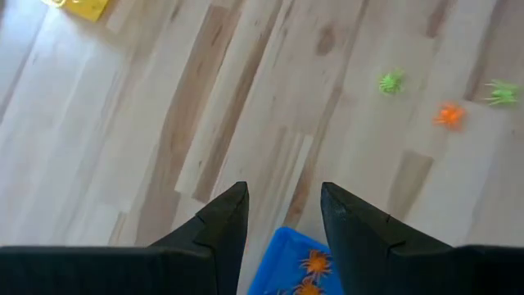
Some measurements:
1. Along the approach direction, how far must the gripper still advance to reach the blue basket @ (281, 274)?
0.123 m
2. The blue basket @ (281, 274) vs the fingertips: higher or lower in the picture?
Lower
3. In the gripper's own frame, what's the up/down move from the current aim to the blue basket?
Down 0.167 m
